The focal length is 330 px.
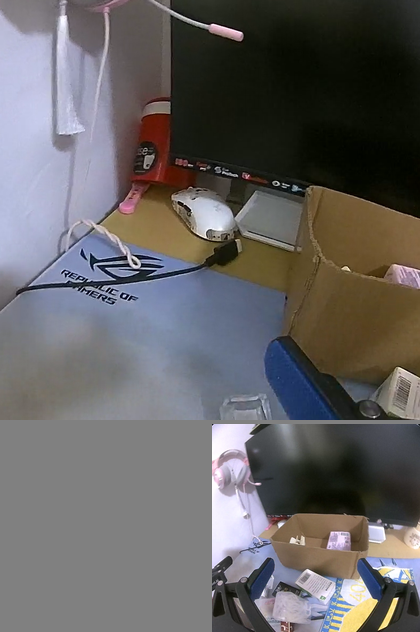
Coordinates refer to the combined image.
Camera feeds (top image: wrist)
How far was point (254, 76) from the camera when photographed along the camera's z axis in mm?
308

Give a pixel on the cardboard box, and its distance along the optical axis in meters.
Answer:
[383, 321], 0.212 meters

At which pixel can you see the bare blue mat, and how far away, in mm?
(110,352), 245 mm

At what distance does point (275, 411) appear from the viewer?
22.1cm

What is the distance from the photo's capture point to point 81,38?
0.344 meters

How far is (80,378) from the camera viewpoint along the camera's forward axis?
0.217 m

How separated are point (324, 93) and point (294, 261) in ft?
0.560

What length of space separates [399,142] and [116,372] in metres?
0.343

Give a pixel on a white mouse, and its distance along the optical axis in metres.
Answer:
(203, 213), 0.420 metres

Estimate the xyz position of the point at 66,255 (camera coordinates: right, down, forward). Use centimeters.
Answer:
(-16.2, 5.1, 34.5)

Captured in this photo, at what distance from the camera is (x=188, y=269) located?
1.164 feet

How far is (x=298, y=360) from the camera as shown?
0.295 feet

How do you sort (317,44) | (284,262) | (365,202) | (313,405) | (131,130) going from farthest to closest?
(131,130), (284,262), (365,202), (317,44), (313,405)

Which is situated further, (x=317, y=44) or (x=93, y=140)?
(x=93, y=140)

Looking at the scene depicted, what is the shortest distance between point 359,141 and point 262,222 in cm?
16.3

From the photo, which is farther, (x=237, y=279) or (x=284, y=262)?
(x=284, y=262)

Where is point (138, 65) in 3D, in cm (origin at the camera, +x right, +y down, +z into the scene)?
(-10.3, -23.6, 48.9)

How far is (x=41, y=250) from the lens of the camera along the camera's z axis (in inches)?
13.81

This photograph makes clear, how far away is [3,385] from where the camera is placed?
0.191 metres

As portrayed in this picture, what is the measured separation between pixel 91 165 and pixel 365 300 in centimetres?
36.6
